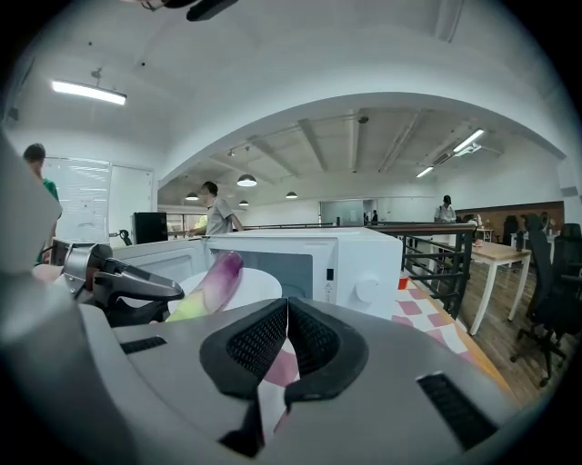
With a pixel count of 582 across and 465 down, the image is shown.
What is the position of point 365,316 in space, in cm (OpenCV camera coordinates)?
(4.8, 5.5, 7.2)

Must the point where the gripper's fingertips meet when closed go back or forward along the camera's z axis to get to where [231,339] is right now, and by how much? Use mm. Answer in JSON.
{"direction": "back", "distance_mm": 54}

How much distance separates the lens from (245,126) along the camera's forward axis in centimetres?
129.4

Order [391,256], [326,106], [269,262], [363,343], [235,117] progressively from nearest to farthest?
[363,343], [391,256], [269,262], [326,106], [235,117]

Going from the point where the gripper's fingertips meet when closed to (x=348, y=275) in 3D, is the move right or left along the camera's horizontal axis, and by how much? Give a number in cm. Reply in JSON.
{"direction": "right", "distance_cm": 9.7}

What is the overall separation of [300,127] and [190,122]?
98.67 inches

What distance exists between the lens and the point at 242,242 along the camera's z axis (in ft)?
0.992

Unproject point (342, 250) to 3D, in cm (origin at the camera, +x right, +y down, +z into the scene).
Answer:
(7.9, 3.0, 19.9)

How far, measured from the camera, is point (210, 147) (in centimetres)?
157.3

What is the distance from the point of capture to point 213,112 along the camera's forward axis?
1427mm

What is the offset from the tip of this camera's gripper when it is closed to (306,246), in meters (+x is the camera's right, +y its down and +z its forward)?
(0.036, -0.023, 0.144)

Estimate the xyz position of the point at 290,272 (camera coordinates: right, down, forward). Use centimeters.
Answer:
(0.1, 16.1, 51.2)

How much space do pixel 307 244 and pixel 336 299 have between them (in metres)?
0.106

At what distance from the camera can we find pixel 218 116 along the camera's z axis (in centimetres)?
140.5

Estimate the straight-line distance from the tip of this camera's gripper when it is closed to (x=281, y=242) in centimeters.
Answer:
16.4

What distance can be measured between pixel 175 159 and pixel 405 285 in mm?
3351

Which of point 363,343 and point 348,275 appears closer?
point 363,343

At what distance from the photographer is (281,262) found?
0.529m

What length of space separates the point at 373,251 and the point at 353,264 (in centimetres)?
3.6

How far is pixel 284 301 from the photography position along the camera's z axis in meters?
0.098

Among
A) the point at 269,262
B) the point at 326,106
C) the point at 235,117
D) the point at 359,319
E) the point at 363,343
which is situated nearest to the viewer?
the point at 363,343

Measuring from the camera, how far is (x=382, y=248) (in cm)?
17.5

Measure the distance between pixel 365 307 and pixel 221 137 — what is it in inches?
80.53

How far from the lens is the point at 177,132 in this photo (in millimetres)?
1809

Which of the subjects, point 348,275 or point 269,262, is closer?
point 348,275

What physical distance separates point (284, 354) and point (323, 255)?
9.16 inches

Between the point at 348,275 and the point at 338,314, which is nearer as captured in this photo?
the point at 338,314
